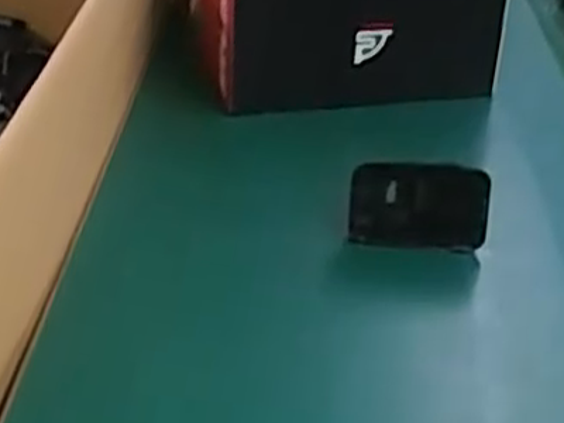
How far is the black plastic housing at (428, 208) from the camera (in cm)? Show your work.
Edges: (349, 200), (489, 210)
Actual size ≈ 7.1 cm
Apparent size = √((489 − 349)² + (210 − 200)²) = 140 px
Focal length ≈ 1000 px
Distance from the camera = focal length × actual size / apparent size = 1000 × 7.1 / 140 = 50.7 cm
